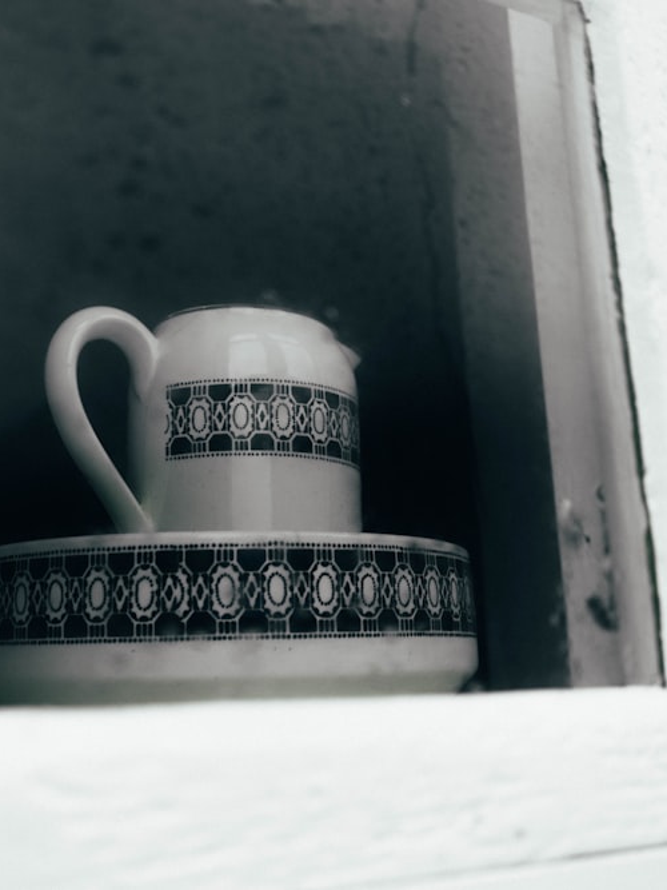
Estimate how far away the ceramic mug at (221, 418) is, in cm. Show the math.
Opposite edges: (52, 418), (357, 418)
True size ≈ 10.5 cm
Apparent size = 357 - 52 = 305 px
Focal length ≈ 1000 px
Depth = focal length * true size / apparent size = 1000 * 10.5 / 305 = 34.4 cm
